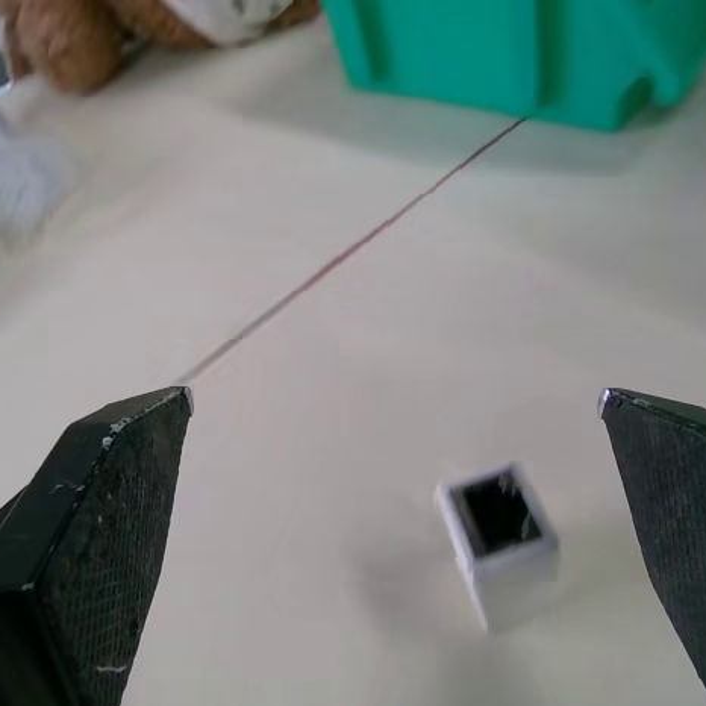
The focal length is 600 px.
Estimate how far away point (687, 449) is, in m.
0.077
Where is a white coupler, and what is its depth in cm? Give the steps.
Position in the image: (502, 546)
Opposite edges: (482, 475), (526, 609)
Size in the image = √((526 - 482)² + (609 - 475)²) = 141 px
Actual size ≈ 2.9 cm
Distance = focal length × actual size / size in the image = 600 × 2.9 / 141 = 12.3 cm
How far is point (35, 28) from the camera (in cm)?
39.0
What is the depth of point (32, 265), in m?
0.292
